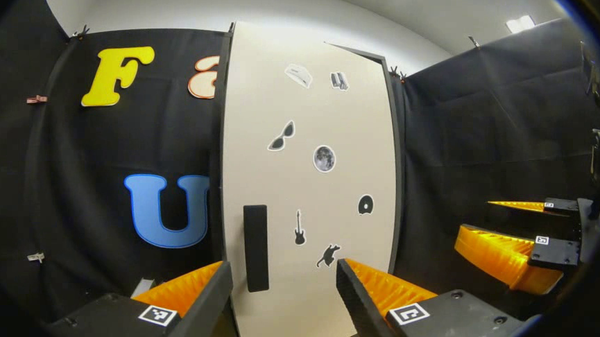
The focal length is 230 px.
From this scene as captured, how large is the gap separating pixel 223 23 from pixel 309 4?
2.268 ft

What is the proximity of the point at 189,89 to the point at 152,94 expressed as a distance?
15.4 centimetres

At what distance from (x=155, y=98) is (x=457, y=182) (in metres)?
1.395

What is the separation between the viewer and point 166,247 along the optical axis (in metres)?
0.678

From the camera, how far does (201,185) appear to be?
0.766 metres

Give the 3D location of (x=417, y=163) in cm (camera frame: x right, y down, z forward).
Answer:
(63.4, -2.1, 108.0)

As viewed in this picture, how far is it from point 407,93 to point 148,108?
1337mm

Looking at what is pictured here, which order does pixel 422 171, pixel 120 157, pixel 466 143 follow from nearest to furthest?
pixel 120 157 < pixel 466 143 < pixel 422 171

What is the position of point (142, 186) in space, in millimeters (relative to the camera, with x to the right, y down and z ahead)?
(-565, 83, 653)

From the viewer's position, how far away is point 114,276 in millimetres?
547

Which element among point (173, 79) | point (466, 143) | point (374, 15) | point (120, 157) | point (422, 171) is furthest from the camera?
point (374, 15)

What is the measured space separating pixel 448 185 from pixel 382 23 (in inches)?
59.49

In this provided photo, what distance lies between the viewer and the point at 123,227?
603mm

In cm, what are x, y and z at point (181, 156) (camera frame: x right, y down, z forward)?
(-43.6, -4.8, 73.3)

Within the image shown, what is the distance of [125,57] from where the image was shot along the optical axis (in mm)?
601

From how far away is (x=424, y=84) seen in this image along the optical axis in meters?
1.020

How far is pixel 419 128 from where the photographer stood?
1.080 metres

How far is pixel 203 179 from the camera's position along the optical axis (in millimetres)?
770

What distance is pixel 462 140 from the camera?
855mm

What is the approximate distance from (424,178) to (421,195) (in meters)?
0.104

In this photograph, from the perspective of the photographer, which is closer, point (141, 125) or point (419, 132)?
point (141, 125)

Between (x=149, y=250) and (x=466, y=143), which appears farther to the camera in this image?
(x=466, y=143)
